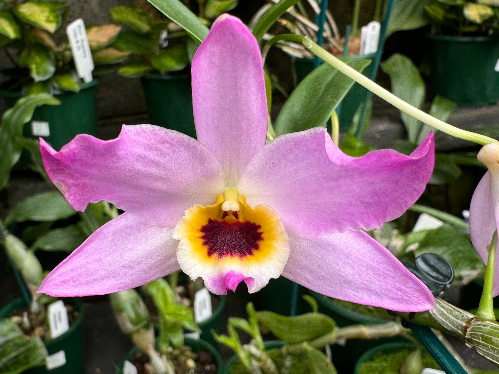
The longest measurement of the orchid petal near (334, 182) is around 5 cm.
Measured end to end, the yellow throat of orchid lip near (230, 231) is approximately 3 cm.
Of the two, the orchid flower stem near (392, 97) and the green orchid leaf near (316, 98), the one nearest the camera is the orchid flower stem.
